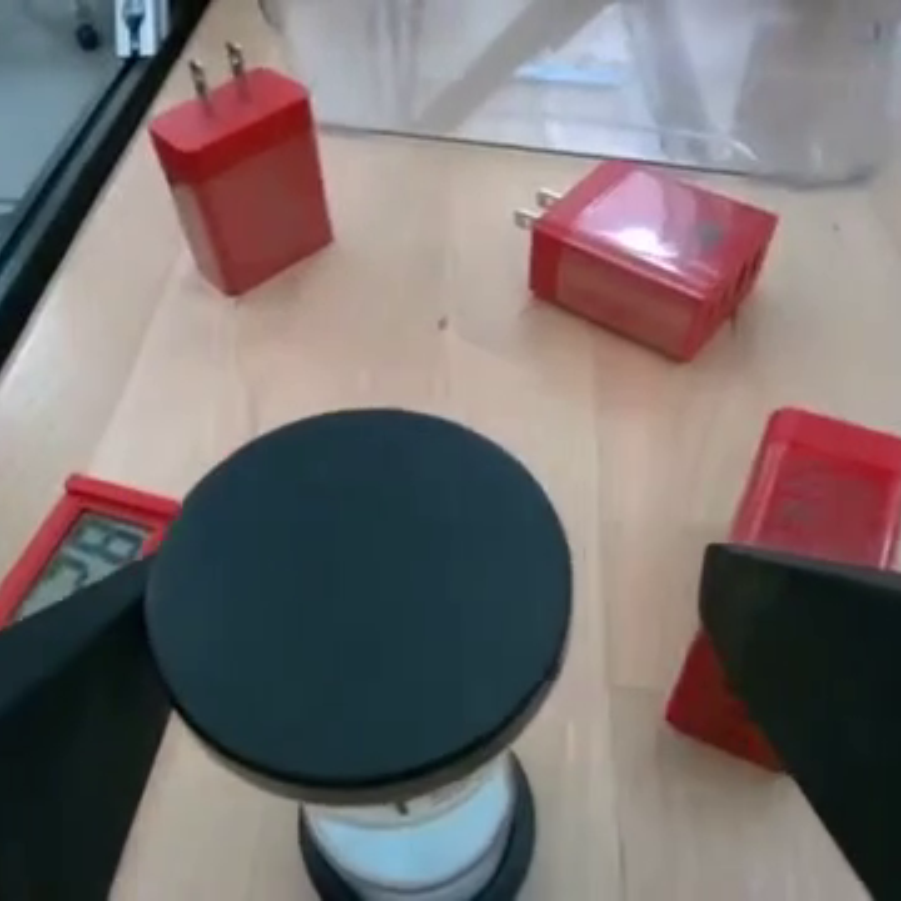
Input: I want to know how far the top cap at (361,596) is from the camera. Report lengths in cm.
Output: roughly 8.3 cm
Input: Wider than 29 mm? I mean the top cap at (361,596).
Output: yes
